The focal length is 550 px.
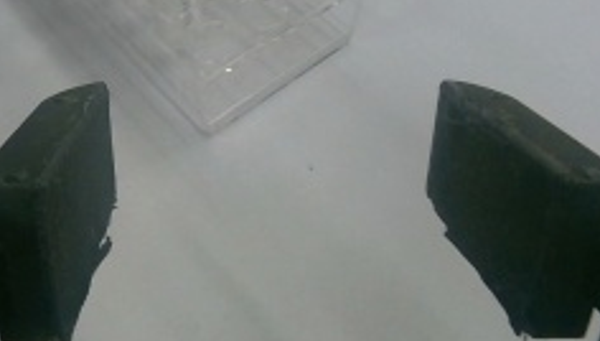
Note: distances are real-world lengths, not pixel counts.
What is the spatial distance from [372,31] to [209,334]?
0.485 ft

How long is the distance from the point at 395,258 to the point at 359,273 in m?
0.014

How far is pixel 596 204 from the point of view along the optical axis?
0.247 feet

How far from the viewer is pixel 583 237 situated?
0.077 meters

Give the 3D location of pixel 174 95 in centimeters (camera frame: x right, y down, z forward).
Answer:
(-5.2, -3.1, 22.1)

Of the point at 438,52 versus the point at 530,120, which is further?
the point at 438,52

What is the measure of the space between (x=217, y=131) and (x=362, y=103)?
2.37 inches

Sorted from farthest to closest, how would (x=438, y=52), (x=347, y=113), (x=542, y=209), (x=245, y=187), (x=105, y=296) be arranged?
(x=438, y=52) > (x=347, y=113) > (x=245, y=187) > (x=105, y=296) > (x=542, y=209)

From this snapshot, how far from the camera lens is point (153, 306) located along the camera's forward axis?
0.585 feet

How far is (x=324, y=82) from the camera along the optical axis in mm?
231

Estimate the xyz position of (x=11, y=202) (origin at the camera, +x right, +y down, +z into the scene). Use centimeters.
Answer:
(-3.6, 0.4, 6.6)

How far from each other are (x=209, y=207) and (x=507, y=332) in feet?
0.343

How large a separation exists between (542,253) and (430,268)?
0.119 m

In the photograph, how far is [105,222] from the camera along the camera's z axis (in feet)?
0.306

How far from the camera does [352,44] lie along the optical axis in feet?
0.799

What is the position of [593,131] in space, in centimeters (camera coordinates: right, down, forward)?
(11.4, -1.6, 23.1)

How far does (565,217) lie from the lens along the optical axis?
0.249ft

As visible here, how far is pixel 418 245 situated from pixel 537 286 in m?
0.119

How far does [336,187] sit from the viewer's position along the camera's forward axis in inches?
8.18

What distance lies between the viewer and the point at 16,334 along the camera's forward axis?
2.85 inches

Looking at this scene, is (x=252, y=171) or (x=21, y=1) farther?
(x=21, y=1)

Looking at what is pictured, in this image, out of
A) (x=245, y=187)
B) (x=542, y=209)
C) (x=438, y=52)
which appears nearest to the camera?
(x=542, y=209)

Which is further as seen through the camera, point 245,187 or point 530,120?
point 245,187
